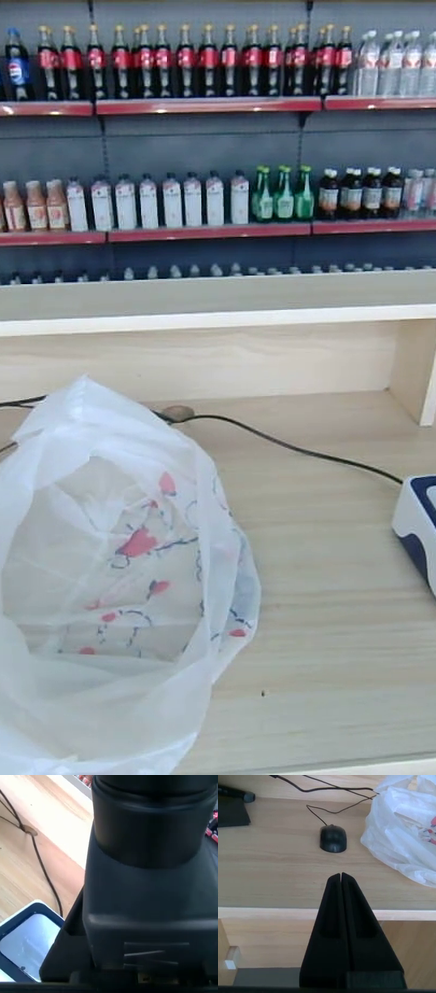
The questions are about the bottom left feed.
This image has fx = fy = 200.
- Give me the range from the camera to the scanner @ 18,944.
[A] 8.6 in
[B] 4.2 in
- A
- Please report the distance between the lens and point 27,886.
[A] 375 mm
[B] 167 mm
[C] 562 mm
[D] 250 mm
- A
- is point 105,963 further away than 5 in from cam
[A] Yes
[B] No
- B
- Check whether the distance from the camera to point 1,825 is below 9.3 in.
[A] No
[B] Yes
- A
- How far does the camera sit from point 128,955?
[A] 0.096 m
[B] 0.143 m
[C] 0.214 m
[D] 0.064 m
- D
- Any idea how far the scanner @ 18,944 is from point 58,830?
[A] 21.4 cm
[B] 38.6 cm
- B
